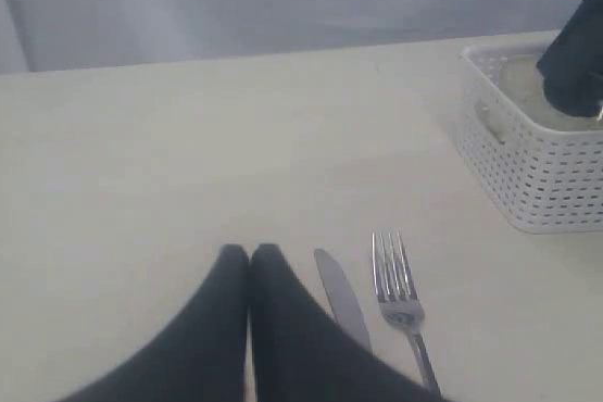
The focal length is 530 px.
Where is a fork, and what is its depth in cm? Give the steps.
Pixel: (396, 284)
Edges: (384, 319), (422, 308)
Span in the image = sqrt((422 - 384)^2 + (319 - 308)^2) = 40 px
True span: about 2.6 cm
Distance = focal length * true span / span in the image = 530 * 2.6 / 40 = 34.5 cm
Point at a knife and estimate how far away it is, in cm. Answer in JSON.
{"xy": [342, 300], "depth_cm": 34.7}
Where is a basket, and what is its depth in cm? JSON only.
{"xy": [532, 176], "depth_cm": 37.0}
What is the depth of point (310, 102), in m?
0.581
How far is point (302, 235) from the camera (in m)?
0.401
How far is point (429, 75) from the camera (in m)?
0.626
